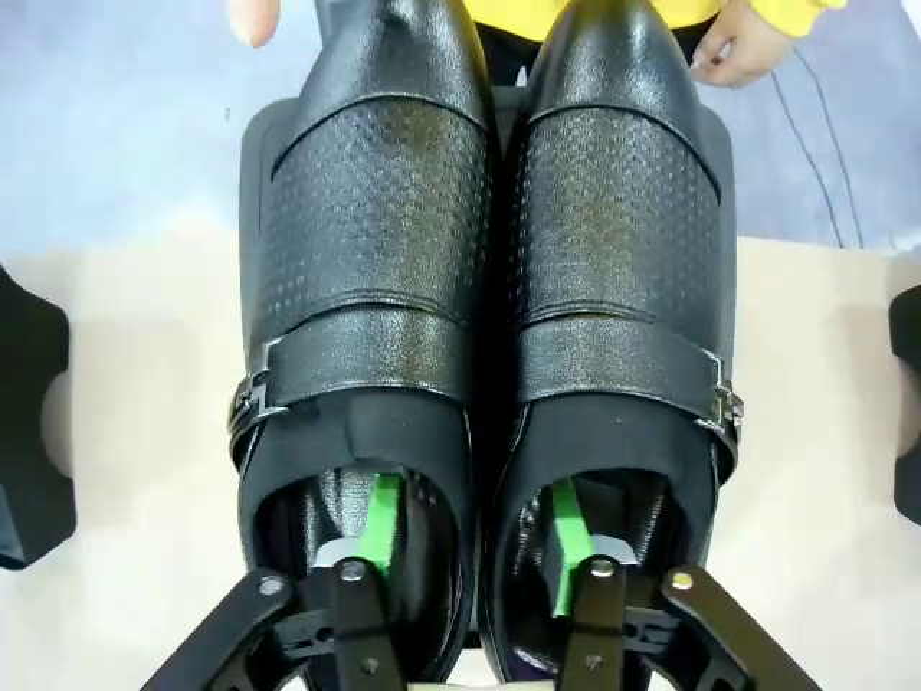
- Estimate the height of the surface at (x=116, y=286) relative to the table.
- 0.0 cm
